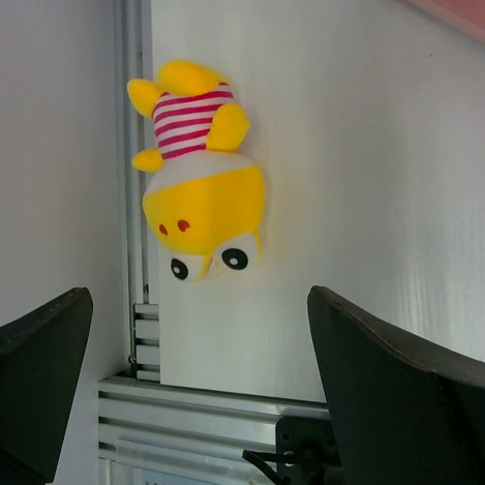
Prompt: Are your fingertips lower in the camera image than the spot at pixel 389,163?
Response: Yes.

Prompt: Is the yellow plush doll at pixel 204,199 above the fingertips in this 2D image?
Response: Yes.

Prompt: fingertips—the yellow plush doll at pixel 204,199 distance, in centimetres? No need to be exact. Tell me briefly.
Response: 19 centimetres.

